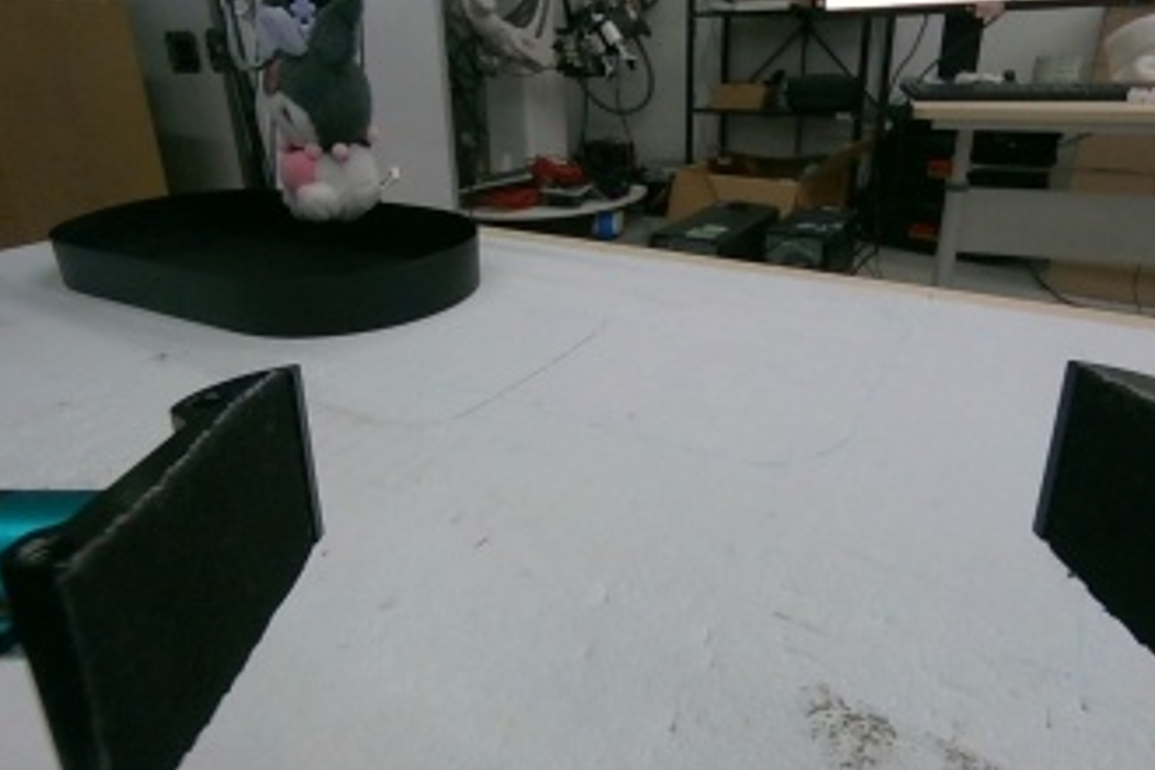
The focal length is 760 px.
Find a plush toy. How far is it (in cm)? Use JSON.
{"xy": [320, 99], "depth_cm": 42.9}
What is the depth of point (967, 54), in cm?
158.5
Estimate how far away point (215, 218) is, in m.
0.567
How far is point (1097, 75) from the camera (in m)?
1.519
